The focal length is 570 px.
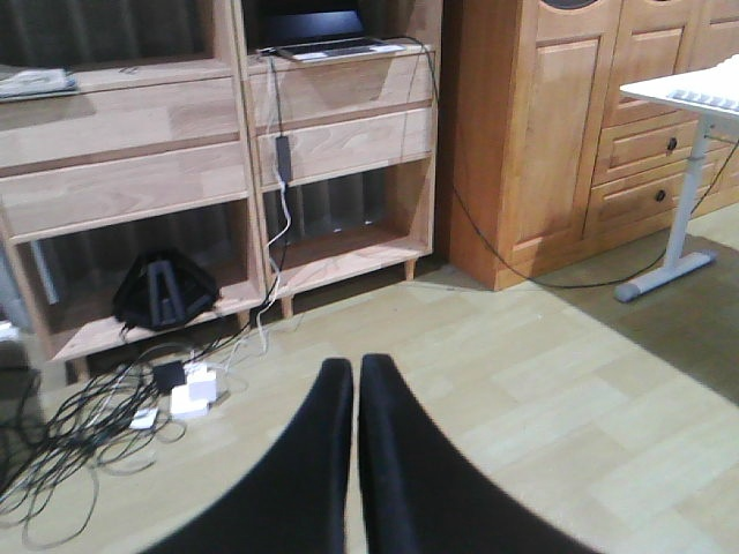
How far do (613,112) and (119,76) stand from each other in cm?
144.9

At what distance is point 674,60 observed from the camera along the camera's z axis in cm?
187.6

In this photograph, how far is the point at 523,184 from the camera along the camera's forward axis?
175.7 centimetres

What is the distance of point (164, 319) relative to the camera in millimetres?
1551

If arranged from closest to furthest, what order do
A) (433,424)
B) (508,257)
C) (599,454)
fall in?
(433,424) → (599,454) → (508,257)

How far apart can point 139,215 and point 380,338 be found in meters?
0.75

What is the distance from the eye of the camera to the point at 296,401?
57.87 inches

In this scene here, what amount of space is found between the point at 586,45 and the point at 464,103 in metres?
0.37

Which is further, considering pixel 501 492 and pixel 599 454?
pixel 599 454

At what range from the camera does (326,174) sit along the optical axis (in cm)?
160.8

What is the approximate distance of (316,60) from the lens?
4.612 feet

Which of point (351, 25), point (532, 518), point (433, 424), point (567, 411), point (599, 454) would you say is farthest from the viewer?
point (351, 25)

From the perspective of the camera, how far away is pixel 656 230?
2.25 meters

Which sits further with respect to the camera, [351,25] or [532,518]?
[351,25]

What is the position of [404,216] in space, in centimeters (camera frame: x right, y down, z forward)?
(17.6, -13.4, 203.0)

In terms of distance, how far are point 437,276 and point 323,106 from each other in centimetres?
76.4

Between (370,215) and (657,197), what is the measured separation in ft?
3.53

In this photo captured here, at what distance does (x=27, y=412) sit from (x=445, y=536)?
1.69 meters

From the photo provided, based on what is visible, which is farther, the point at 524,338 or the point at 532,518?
the point at 524,338

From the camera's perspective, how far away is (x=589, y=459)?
126.6cm

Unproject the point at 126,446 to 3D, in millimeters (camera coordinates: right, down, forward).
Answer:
(-534, 449, 1358)

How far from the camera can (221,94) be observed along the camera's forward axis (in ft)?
4.55

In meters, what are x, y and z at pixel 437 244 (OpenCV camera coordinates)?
(0.302, -0.037, 2.111)
